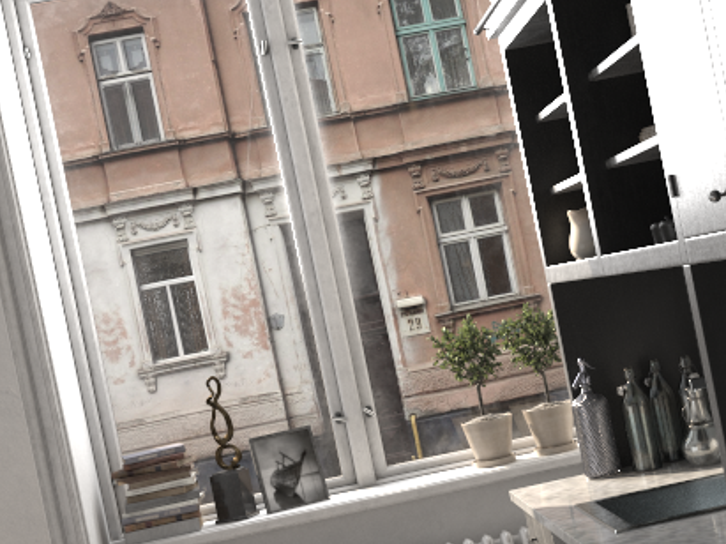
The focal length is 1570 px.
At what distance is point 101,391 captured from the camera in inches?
213

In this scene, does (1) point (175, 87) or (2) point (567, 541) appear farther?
(1) point (175, 87)

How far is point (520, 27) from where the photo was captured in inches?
169

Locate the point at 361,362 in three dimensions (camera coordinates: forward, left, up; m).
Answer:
(5.44, 0.01, -0.32)

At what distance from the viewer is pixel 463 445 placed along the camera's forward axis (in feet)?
18.0

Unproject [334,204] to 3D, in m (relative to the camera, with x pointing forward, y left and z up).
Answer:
(5.48, 0.10, 0.24)

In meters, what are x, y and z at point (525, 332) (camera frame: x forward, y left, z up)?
(5.36, -0.56, -0.21)

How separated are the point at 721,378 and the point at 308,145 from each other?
2.67 meters

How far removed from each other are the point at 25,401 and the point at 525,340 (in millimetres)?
1670

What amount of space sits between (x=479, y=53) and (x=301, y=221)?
863mm

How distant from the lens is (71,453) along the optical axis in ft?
16.1

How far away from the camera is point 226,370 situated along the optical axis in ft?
17.9

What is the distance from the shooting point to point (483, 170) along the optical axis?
551 cm

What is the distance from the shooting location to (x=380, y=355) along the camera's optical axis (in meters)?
5.47

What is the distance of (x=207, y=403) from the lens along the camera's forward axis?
5.28m

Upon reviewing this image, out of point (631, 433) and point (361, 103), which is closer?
point (631, 433)

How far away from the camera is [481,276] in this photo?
5.50 m

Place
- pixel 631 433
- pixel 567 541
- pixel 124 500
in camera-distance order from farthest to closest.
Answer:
pixel 124 500 > pixel 631 433 > pixel 567 541

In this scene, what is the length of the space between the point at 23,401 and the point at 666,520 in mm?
2180

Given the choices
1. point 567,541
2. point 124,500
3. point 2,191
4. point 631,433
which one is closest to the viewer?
point 567,541

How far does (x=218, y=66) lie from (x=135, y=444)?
1.34m

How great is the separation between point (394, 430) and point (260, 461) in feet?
1.66
